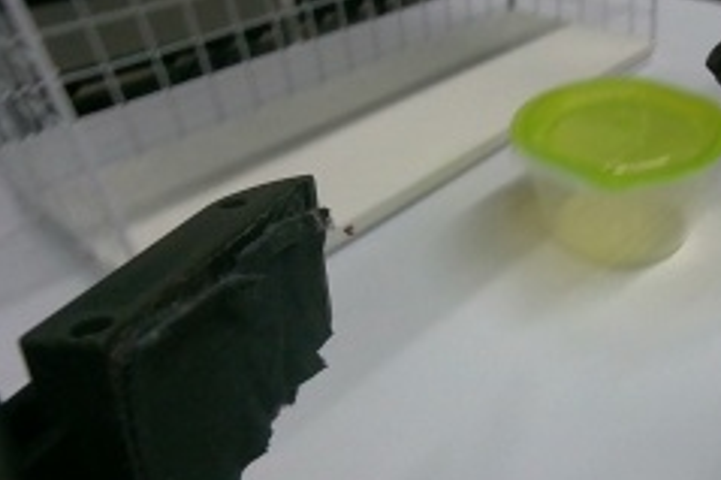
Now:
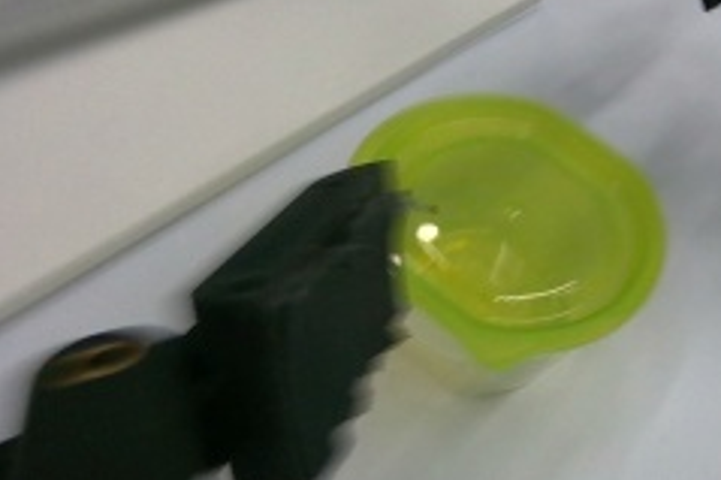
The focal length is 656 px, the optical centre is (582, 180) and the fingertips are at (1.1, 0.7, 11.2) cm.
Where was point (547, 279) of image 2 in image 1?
[650, 157]
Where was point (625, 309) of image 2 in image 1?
[704, 156]
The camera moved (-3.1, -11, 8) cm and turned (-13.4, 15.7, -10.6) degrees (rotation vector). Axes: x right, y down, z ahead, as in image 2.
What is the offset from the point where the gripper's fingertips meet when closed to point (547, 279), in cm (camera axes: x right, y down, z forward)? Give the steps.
In image 1: (650, 157)
Lens distortion: small
With the camera's turn undone = (650, 157) rotated by (13.4, -15.7, 10.6) degrees = (486, -5)
Disparity in y = -5 − 279 = -284 px
Pixels from centre = -5 − 180 = -185 px
Depth = (focal length × move down − pixels from centre × move ahead) / disparity = (656 × (-11) − (-185) × 8) / (-284) = (-7216 − (-1480)) / (-284) = -5736 / (-284) = 20.2 cm
Right of the camera = (x − centre x) × depth / focal length = (547 − 582) × 20.2 / 656 = -1.1 cm
Down from the camera = (y − centre y) × depth / focal length = (279 − 180) × 20.2 / 656 = 3.0 cm
From the fingertips = (right, down, depth) − fingertips = (-1.1, 3.0, 20.2) − (1.1, 0.7, 11.2) = (-2.2, 2.3, 9.0) cm
Between the fingers? no
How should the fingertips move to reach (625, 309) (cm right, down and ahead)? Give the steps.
In image 1: (704, 156)
Lens distortion: small
With the camera's turn undone = (704, 156) rotated by (13.4, -15.7, 10.6) degrees = (541, 6)
Disparity in y = 6 − 309 = -303 px
Pixels from centre = 6 − 180 = -174 px
Depth = (focal length × move down − pixels from centre × move ahead) / disparity = (656 × (-11) − (-174) × 8) / (-303) = (-7216 − (-1392)) / (-303) = -5824 / (-303) = 19.2 cm
Right of the camera = (x − centre x) × depth / focal length = (625 − 582) × 19.2 / 656 = 1.3 cm
Down from the camera = (y − centre y) × depth / focal length = (309 − 180) × 19.2 / 656 = 3.8 cm
From the fingertips = (right, down, depth) − fingertips = (1.3, 3.8, 19.2) − (1.1, 0.7, 11.2) = (0.2, 3.1, 8.0) cm
Between the fingers? no
